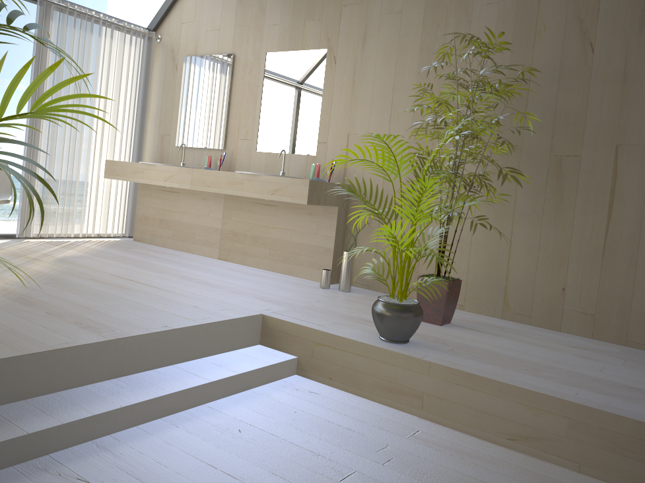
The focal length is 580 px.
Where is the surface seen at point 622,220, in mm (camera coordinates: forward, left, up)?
(3422, -1759, 127)

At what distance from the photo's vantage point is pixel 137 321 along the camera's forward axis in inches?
111

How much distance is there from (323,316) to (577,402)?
1446 millimetres

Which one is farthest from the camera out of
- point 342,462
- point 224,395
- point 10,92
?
point 224,395

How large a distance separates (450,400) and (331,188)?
6.81 feet

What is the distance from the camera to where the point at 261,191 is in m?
4.34

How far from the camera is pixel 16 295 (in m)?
3.07

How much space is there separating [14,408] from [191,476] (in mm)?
705

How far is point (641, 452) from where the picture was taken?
2.20 meters

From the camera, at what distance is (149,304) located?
3.19 meters

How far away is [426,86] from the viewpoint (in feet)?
13.5

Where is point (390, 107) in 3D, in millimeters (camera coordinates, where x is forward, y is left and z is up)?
(4298, -506, 995)

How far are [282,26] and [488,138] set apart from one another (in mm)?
2100

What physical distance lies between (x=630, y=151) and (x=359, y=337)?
1947 mm

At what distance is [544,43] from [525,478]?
2648mm

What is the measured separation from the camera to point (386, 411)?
9.00 ft

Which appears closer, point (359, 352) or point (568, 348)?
point (359, 352)

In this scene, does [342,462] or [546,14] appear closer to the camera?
[342,462]

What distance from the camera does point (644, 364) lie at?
305cm

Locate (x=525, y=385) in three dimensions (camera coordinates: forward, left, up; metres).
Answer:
(2.48, -0.85, -0.60)

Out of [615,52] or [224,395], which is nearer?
[224,395]

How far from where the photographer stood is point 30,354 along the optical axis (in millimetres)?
2195

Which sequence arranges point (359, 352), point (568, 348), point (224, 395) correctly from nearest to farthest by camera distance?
point (224, 395)
point (359, 352)
point (568, 348)
